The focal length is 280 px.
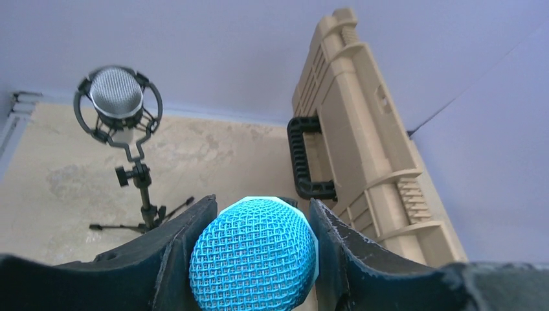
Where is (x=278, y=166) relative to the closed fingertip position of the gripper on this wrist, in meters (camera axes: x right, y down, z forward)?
(0.008, 0.000, 0.599)

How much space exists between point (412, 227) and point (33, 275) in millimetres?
266

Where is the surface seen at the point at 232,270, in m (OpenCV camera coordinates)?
(-0.016, 0.039, 0.097)

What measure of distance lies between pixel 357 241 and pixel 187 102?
0.73 metres

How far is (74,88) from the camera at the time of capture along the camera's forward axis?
2.164 feet

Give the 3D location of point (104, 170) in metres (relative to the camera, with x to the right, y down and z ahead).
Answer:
(-0.378, 0.028, 0.598)

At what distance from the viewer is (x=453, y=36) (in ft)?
2.18

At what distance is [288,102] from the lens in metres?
0.79

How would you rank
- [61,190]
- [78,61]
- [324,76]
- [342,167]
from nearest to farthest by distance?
[342,167]
[324,76]
[61,190]
[78,61]

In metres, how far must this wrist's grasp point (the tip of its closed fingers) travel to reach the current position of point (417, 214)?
0.18

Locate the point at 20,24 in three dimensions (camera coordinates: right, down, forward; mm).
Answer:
(-488, -252, 521)

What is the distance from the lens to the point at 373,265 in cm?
6.7

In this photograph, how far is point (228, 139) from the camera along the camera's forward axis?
74.4 cm

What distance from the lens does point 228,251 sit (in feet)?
0.32

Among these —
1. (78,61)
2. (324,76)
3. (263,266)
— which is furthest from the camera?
(78,61)

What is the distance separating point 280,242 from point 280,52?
0.60m

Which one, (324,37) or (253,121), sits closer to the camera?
(324,37)

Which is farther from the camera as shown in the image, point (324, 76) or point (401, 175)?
point (324, 76)

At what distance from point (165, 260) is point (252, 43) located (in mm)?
603

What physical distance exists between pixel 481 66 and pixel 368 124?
655mm

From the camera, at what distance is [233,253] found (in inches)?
3.86

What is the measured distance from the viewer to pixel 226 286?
0.10m

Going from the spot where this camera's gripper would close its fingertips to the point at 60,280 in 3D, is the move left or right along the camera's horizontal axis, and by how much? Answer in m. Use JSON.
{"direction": "left", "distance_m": 0.025}

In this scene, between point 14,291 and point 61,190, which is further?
point 61,190

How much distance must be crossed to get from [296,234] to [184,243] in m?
0.04

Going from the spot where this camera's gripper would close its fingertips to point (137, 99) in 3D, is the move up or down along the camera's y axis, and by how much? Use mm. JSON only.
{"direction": "up", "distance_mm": 88}

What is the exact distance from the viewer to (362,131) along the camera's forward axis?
1.087 feet
